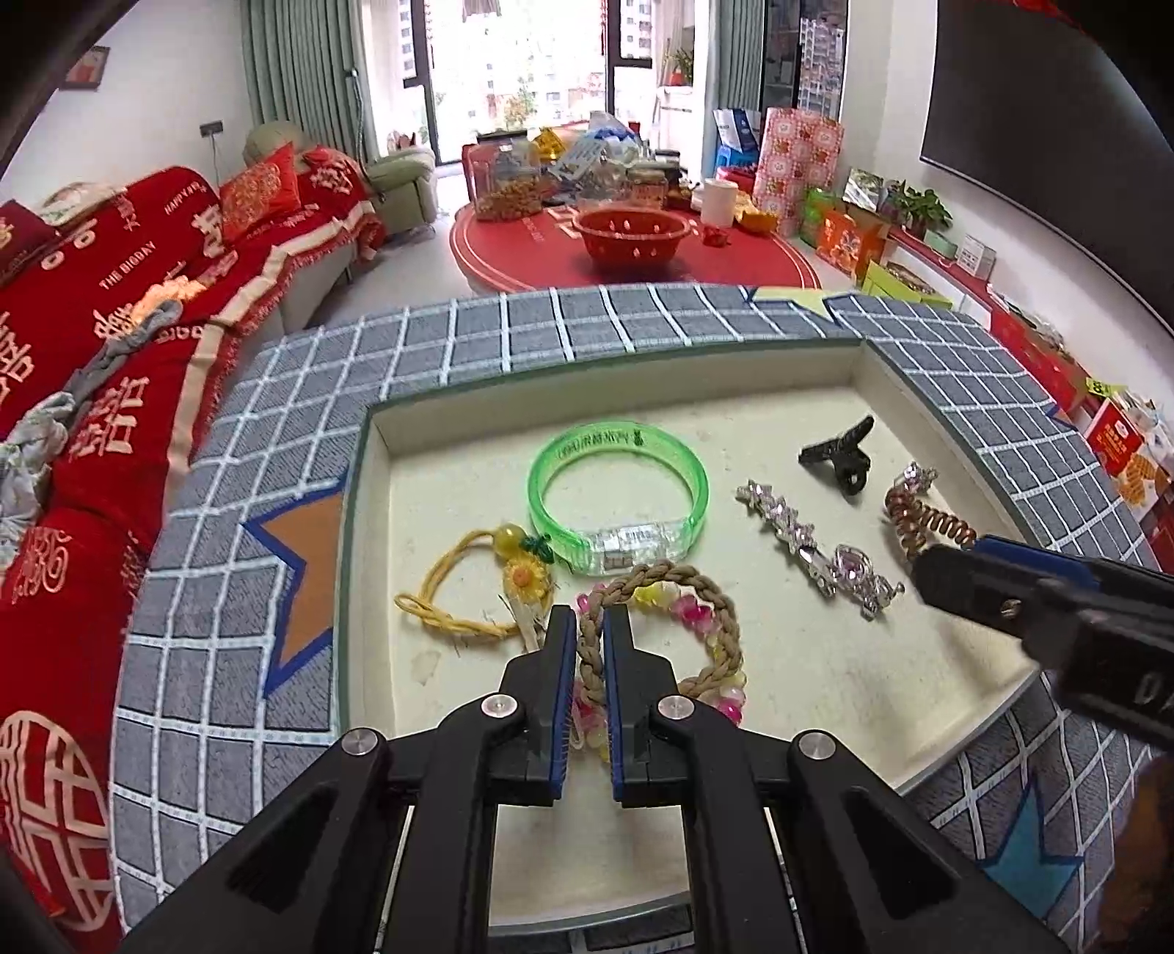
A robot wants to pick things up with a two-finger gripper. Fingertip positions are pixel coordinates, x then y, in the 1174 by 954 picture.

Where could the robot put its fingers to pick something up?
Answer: [[777, 460], [894, 467]]

